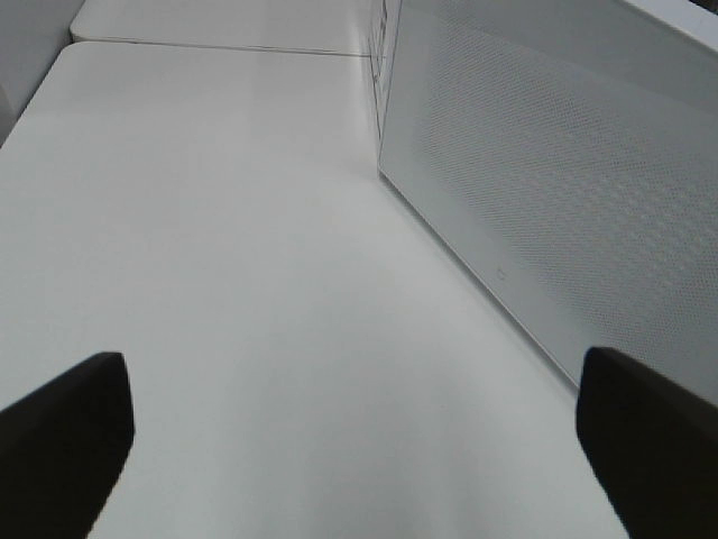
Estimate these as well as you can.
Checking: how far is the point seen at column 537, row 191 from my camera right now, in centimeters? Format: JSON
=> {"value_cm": 35.3}
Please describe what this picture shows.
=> The picture shows a mostly empty, smooth white surface with a grey, finely perforated panel standing on the right and two dark gripper fingers at the lower edges.
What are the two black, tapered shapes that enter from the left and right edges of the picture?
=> Gripper fingers
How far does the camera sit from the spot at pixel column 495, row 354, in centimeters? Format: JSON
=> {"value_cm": 40.0}
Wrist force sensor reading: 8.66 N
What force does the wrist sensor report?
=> 8.66 N
